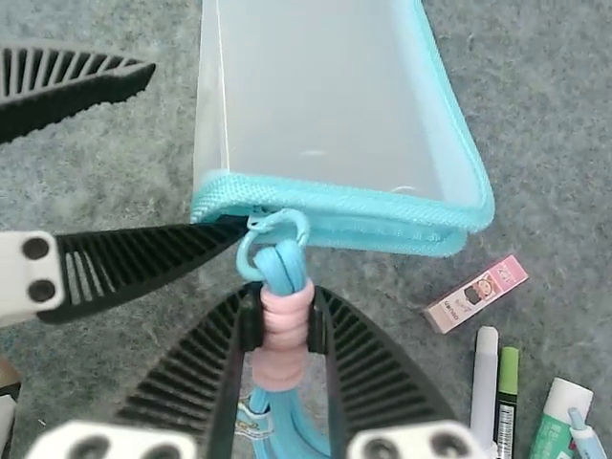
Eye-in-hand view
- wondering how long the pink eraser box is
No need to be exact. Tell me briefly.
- Roughly 6 centimetres.
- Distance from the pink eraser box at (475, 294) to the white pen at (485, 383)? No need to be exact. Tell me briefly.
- roughly 5 centimetres
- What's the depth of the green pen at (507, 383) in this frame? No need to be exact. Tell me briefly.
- 24 centimetres or so.
